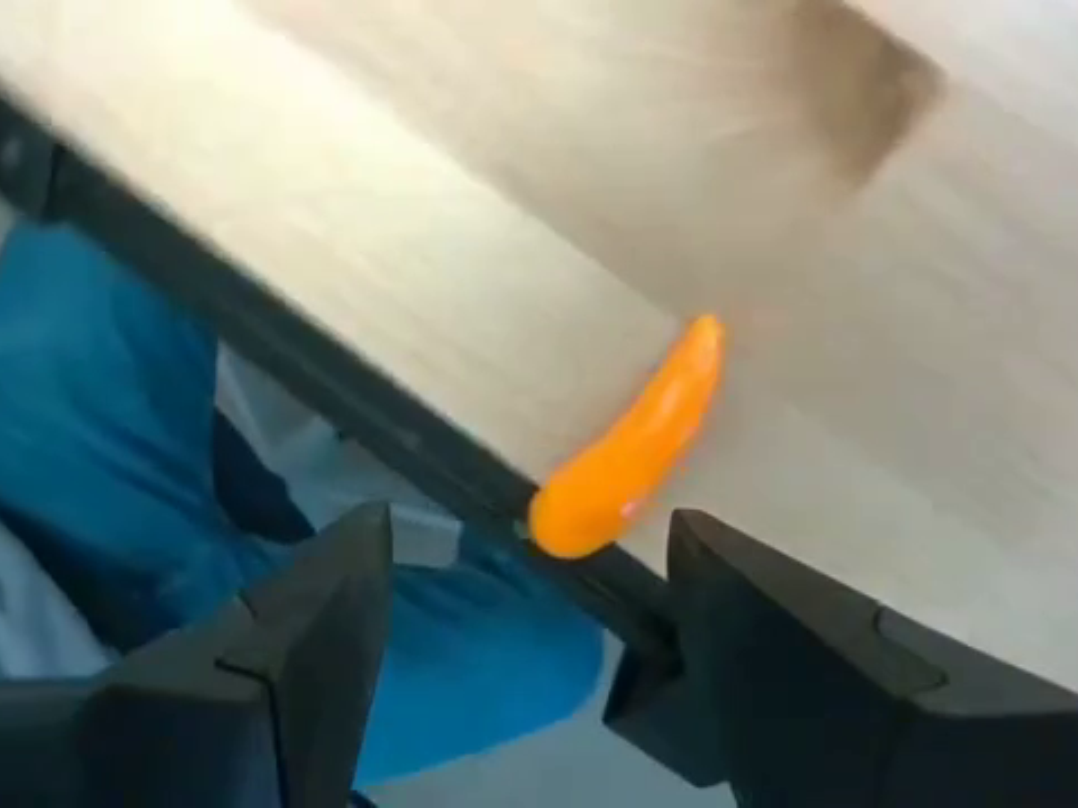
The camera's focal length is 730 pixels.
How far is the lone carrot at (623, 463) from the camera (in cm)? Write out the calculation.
Real span ≈ 4.7 cm
Opposite edges: (545, 551), (723, 352)
Apparent span = √((723 - 545)² + (551 - 352)²) = 267 px
Depth = focal length × real span / apparent span = 730 × 4.7 / 267 = 12.9 cm
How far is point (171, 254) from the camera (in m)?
0.153
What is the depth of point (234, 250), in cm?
14.6
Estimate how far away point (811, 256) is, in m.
0.107
